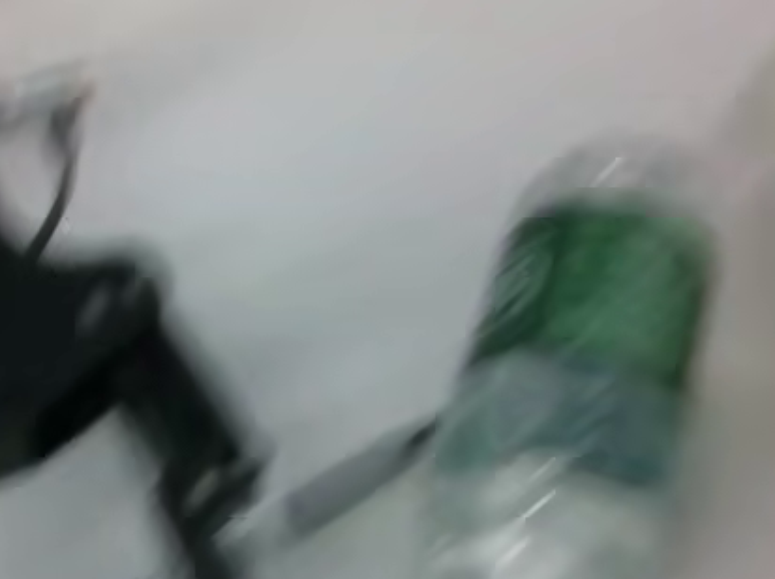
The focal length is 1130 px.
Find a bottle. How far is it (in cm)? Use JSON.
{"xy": [552, 454], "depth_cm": 26.0}
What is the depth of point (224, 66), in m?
0.50
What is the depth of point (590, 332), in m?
0.27
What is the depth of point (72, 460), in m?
0.38
